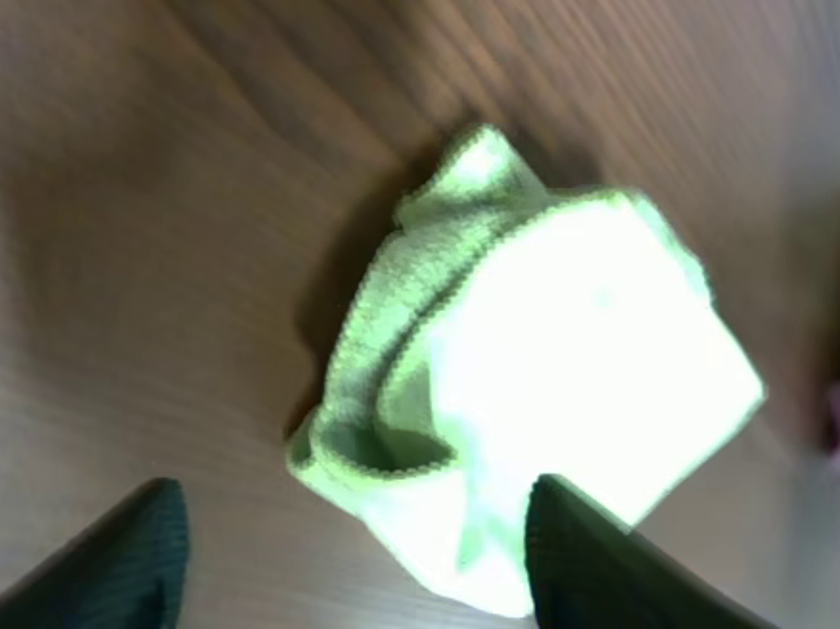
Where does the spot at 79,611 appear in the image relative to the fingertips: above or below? Below.
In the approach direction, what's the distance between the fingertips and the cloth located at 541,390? 8.5 cm.
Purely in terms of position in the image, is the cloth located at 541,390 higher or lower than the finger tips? Higher.
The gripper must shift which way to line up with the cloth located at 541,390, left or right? Right.
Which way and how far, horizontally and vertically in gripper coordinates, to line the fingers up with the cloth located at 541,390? Right by 6.1 cm; down by 4.0 cm.
